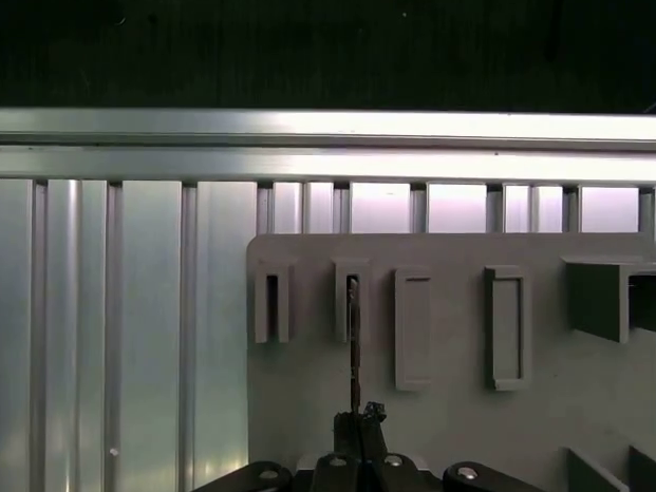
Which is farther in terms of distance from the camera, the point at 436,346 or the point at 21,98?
the point at 21,98

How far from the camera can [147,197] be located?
0.22m

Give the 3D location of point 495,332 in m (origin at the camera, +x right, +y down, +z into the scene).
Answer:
(0.081, 0.041, 0.200)

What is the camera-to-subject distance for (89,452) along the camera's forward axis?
0.711 ft

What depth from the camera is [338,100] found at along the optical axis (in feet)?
3.40

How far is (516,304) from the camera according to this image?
0.20 metres

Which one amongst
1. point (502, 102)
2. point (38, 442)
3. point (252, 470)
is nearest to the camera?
point (252, 470)

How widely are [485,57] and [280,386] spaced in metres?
1.07

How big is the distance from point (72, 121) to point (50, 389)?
14.1cm

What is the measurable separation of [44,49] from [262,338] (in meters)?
1.22

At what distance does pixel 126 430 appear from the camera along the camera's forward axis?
0.22m

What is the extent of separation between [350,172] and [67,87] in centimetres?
112.4

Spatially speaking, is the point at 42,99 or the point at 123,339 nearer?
the point at 123,339

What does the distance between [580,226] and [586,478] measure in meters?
0.12

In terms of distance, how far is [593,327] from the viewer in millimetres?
188

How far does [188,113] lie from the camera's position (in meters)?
0.22

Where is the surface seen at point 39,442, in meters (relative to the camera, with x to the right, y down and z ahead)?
(-0.153, 0.104, 0.217)

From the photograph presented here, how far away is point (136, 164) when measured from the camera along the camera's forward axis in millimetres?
217

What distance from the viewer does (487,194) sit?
8.65 inches

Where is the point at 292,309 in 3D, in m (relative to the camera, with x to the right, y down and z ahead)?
(-0.017, 0.030, 0.198)

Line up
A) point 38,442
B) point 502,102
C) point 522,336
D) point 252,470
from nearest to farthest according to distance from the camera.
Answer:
point 252,470
point 522,336
point 38,442
point 502,102

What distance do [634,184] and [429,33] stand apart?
38.06 inches
